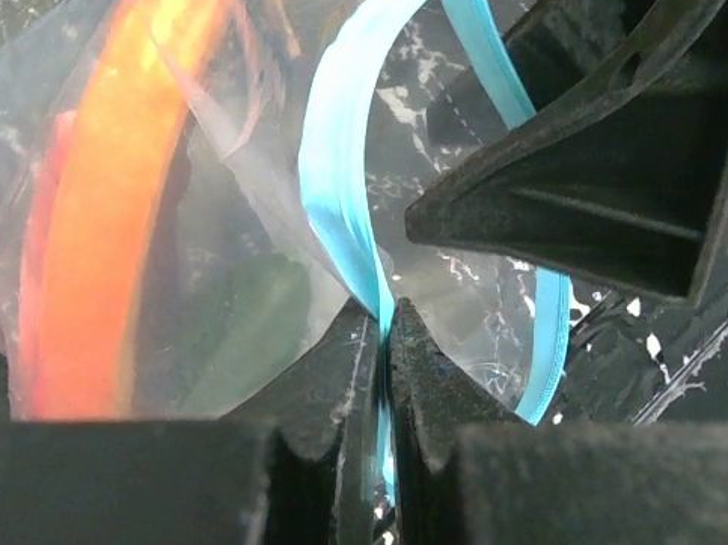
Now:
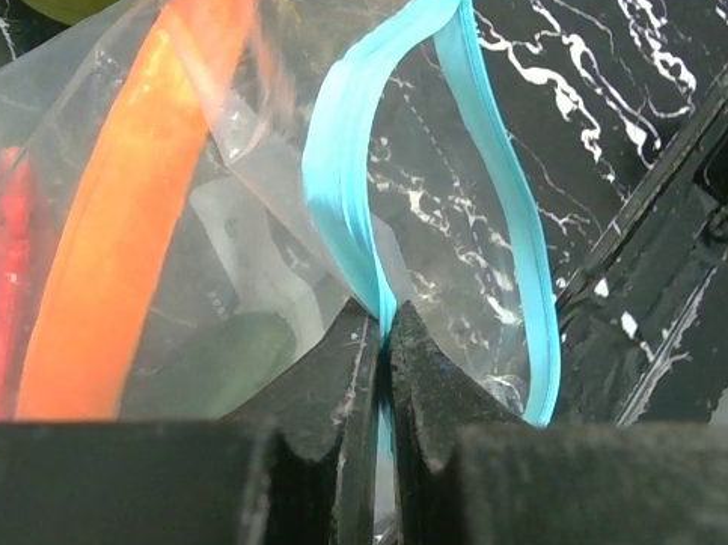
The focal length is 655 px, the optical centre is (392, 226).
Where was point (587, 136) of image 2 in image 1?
hidden
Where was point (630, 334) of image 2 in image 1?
[652, 355]
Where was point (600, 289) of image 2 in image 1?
[632, 308]
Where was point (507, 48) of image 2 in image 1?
hidden
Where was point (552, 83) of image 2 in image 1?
hidden
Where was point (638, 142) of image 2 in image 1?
hidden
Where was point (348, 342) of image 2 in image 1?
on the gripper
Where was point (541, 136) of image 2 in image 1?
hidden
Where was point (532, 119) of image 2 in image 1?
hidden
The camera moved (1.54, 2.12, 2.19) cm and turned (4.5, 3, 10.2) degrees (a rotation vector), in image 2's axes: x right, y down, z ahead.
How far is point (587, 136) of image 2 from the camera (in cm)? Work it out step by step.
In image 1: hidden, so can't triangulate
Estimated depth ≈ 45.0 cm
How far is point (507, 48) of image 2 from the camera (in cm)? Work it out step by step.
In image 1: hidden, so can't triangulate
Estimated depth ≈ 44.3 cm
